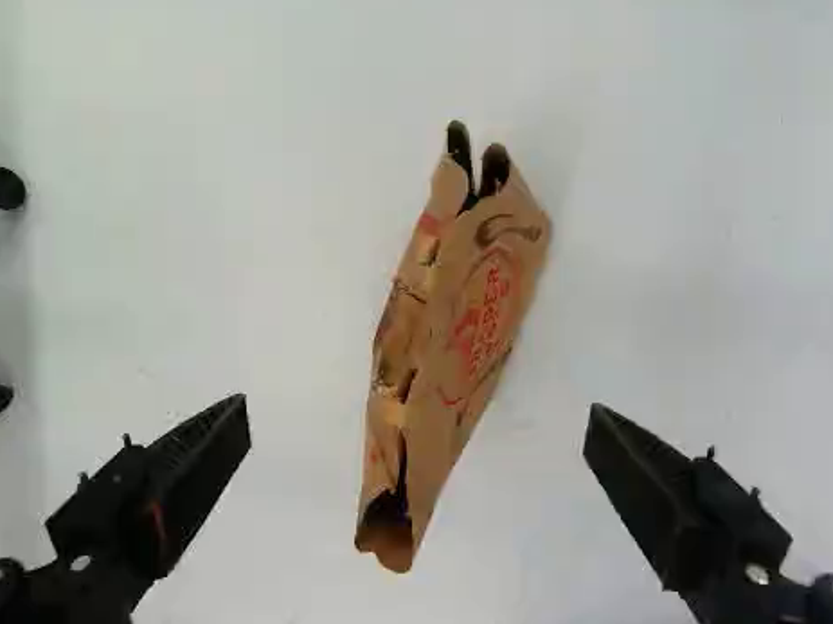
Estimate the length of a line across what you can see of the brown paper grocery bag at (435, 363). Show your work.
True size ≈ 34.0 cm
Edges: (369, 550), (508, 159)
Size in pixels = √((508 − 369)² + (550 − 159)²) = 415 px
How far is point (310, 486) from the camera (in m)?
0.765
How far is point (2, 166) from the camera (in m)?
0.735
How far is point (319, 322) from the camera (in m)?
0.714
